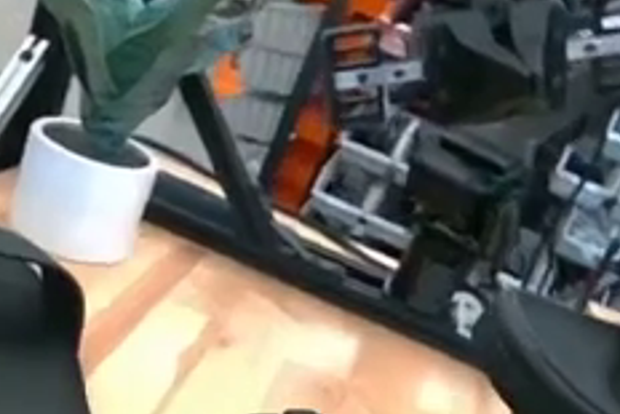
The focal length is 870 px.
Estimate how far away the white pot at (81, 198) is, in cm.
60.4
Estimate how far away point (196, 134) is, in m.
0.735
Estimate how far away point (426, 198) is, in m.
0.680
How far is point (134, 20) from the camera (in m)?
0.552
